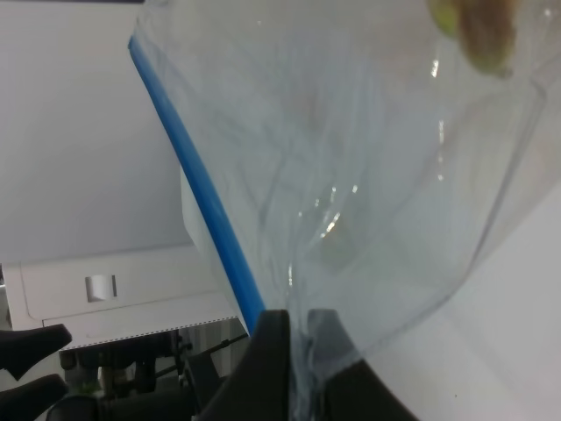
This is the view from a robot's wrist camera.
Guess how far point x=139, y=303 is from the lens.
I'd say 1286 millimeters.
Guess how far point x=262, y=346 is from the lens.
I'd say 94 millimeters.
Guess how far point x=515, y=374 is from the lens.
I'd say 216 millimeters.
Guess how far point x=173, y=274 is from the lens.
I'd say 1250 millimeters.
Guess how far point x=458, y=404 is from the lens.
I'd say 253 millimeters.
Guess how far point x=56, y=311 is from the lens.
I'd say 1245 millimeters.
